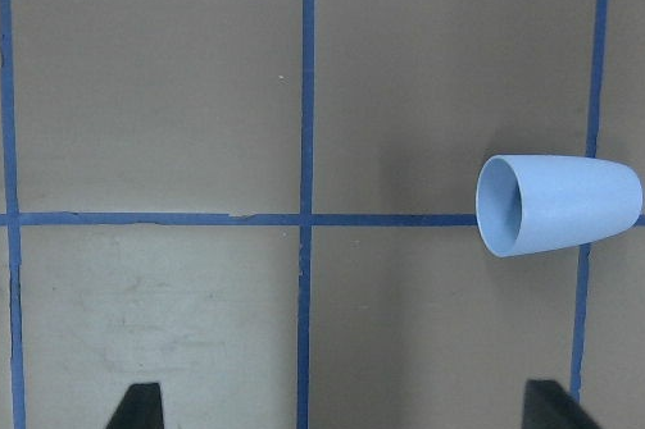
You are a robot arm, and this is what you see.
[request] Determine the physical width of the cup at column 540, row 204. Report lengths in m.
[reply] Looks like 0.068 m.
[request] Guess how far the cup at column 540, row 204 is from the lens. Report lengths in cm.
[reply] Somewhere near 42.5 cm.
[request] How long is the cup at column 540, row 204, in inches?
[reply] I'd put the cup at column 540, row 204 at 4.9 in.
